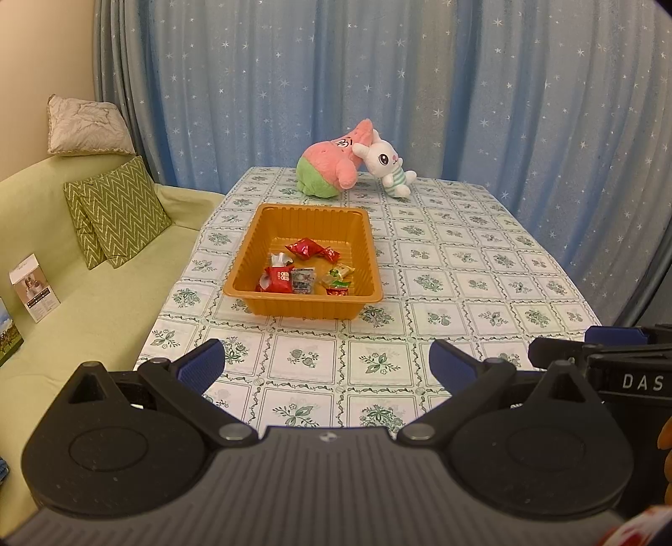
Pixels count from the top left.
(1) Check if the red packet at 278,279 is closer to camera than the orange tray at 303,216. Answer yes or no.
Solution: Yes
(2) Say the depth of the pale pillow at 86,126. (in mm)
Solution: 942
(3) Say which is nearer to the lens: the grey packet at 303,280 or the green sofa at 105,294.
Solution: grey packet
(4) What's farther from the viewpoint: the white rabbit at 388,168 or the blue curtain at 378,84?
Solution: blue curtain
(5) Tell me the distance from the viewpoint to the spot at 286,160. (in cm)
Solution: 116.8
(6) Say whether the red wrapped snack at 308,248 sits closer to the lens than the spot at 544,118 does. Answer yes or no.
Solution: Yes
